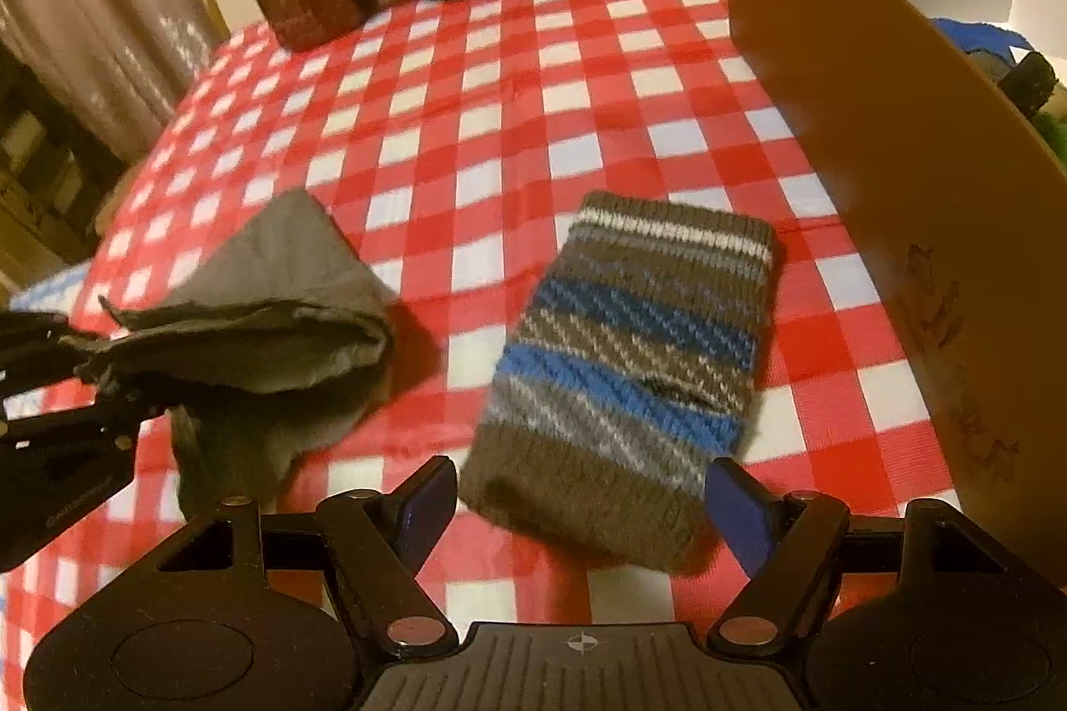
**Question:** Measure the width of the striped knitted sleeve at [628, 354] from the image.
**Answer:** About 9.4 cm across.

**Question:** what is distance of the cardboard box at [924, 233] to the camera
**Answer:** The cardboard box at [924, 233] sits about 15.9 cm away.

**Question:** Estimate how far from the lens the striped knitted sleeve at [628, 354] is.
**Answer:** Its depth is about 19.5 cm.

